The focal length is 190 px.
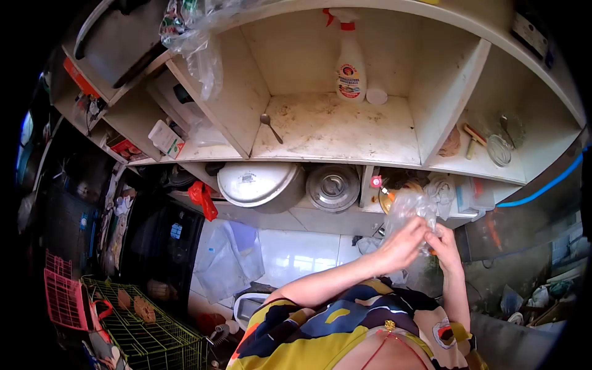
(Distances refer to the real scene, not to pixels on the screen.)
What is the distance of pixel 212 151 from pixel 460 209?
3.317 ft

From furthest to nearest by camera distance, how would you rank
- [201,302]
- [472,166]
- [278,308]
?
[201,302]
[472,166]
[278,308]

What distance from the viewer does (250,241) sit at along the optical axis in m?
1.519

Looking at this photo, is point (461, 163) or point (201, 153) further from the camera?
point (201, 153)

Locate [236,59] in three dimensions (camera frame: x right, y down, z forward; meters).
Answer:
(-0.180, -0.344, 0.372)

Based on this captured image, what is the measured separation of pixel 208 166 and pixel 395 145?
689mm

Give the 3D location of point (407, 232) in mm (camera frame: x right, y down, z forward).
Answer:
(197, 76, 330)

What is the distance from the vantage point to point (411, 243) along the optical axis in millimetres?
317

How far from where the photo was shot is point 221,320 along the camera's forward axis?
1.186 meters

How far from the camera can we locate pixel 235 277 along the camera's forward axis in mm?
1418

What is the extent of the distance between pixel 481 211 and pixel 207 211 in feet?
3.919

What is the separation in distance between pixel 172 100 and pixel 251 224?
1.045 m

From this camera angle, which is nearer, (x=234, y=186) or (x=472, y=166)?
(x=472, y=166)

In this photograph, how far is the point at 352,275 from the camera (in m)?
0.339

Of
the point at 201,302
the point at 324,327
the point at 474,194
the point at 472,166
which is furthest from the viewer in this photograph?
the point at 201,302

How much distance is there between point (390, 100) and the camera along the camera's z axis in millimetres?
485

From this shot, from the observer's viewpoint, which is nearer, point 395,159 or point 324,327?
point 324,327

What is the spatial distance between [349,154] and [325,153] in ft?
0.200

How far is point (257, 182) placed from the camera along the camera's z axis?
0.608m

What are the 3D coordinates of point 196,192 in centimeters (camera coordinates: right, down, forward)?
(-49.3, -0.4, 74.9)

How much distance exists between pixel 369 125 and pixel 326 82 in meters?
0.238

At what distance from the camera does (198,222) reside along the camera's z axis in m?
1.577

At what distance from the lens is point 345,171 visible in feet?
2.285
